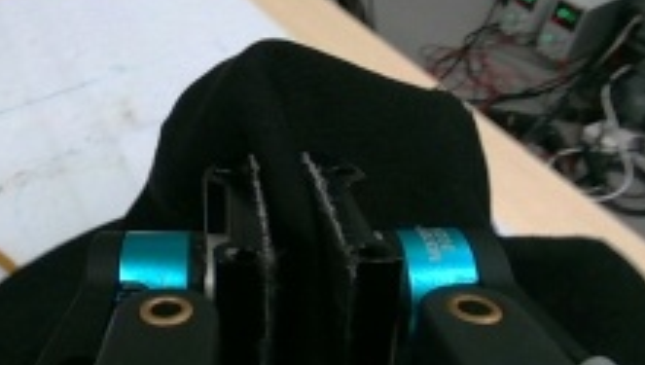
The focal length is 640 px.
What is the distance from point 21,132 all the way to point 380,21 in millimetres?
1466

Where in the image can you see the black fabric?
(325,118)

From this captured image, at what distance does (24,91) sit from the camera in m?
0.36

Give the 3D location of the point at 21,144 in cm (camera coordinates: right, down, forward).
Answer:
(-16.6, -2.1, 32.9)

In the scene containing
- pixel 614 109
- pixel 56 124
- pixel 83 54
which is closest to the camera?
pixel 56 124

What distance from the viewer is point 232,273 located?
0.08m

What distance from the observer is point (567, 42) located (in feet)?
5.11

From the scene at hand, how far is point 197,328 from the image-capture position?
65 mm

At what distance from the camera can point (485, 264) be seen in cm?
8.6

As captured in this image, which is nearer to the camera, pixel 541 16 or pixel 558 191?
pixel 558 191

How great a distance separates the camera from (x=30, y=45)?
39.4cm

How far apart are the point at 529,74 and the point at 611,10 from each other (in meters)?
0.21

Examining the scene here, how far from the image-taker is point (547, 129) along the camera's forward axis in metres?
1.38

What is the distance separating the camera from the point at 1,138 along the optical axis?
33.1cm

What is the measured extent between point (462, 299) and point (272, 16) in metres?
0.42

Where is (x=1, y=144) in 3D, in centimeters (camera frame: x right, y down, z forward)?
(-17.7, -2.1, 32.7)

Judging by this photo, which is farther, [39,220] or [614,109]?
[614,109]

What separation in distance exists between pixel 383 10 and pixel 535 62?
16.05 inches
